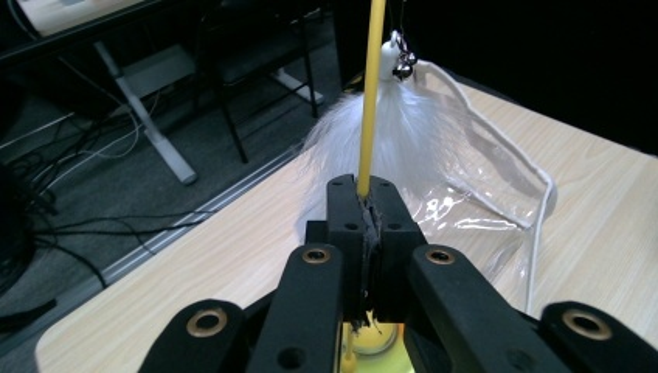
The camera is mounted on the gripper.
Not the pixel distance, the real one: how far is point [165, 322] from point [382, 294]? 42.8cm
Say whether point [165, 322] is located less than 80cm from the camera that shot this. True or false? True.
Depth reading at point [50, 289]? Looks like 120.9cm.
